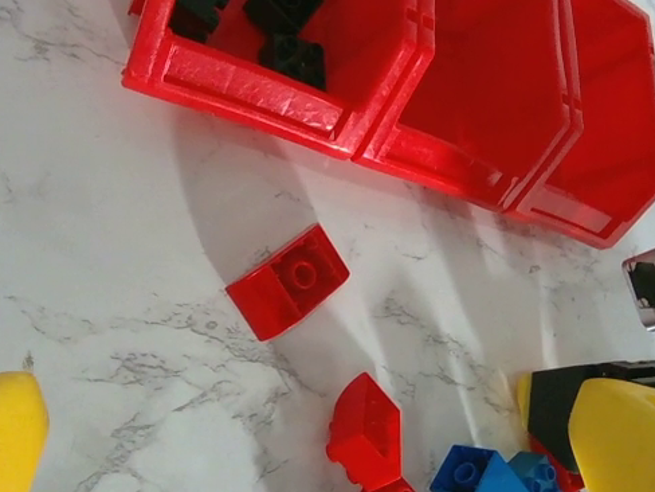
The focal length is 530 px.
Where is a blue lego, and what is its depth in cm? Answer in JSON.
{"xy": [479, 489], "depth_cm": 27.2}
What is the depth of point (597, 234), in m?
0.387
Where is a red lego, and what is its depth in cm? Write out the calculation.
Location: (302, 274)
Edges: (246, 316), (335, 252)
Apparent size = sqrt((335 - 246)^2 + (316 - 252)^2) = 110 px
Physical size ≈ 5.6 cm
Depth = focal length * physical size / apparent size = 530 * 5.6 / 110 = 27.0 cm
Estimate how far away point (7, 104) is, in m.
0.222
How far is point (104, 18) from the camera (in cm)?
25.4
